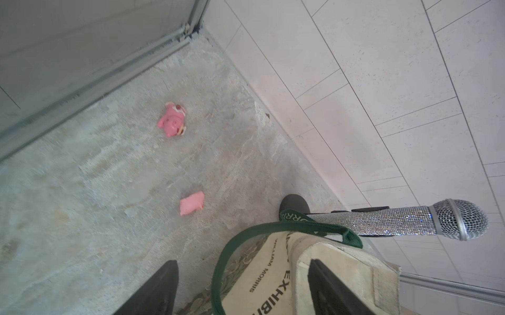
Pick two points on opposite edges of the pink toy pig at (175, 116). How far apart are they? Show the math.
Real size ≈ 5.7 cm
Edge pixels: (167, 136), (180, 105)
Size in the image = √((180 − 167)² + (136 − 105)²) = 34 px
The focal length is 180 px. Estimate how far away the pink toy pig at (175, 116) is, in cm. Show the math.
Distance = focal length × real size / size in the image = 180 × 5.7 / 34 = 30.2 cm
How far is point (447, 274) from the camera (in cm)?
64.0
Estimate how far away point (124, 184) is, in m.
0.269
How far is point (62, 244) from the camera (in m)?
0.220
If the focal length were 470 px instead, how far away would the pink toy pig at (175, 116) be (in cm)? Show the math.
Distance = focal length × real size / size in the image = 470 × 5.7 / 34 = 78.8 cm
